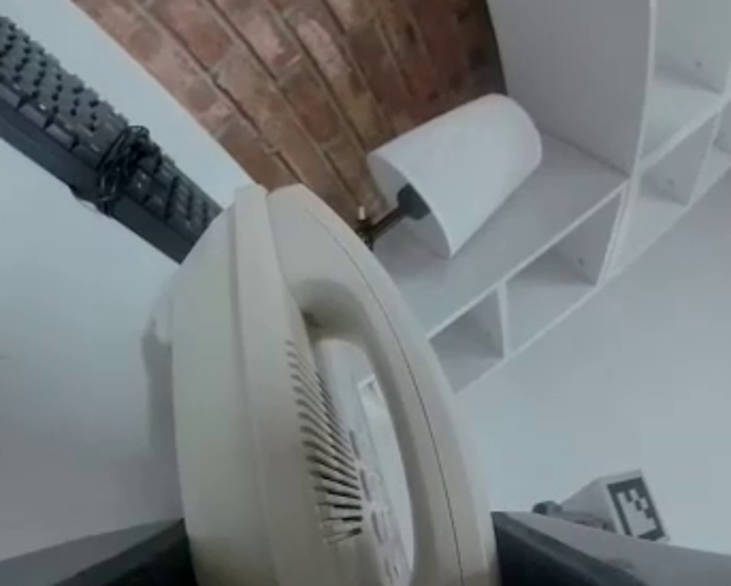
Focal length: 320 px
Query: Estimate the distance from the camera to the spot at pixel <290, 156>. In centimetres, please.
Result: Somewhere near 48.9 cm.
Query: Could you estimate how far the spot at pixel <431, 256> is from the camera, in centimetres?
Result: Roughly 45.6 cm.
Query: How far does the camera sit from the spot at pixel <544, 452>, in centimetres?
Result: The depth is 75.1 cm.
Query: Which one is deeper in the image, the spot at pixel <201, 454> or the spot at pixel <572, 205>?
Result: I think the spot at pixel <572, 205>.
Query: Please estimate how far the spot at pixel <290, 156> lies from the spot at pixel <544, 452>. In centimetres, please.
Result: Close to 90.7 cm.
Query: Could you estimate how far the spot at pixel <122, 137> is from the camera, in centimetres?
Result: Maybe 22.3 cm.
